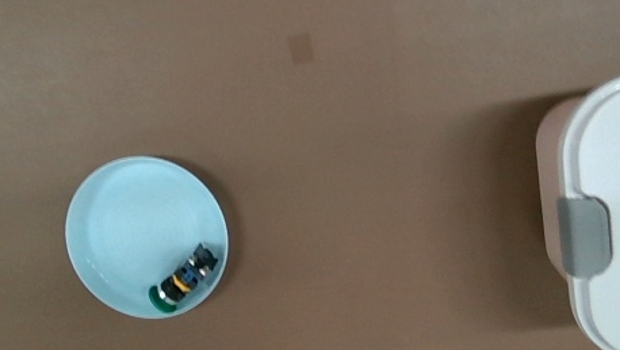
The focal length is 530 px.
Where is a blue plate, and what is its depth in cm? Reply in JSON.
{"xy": [126, 229], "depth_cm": 59.7}
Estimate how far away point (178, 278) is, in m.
0.57
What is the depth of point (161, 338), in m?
0.62
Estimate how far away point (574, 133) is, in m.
0.41
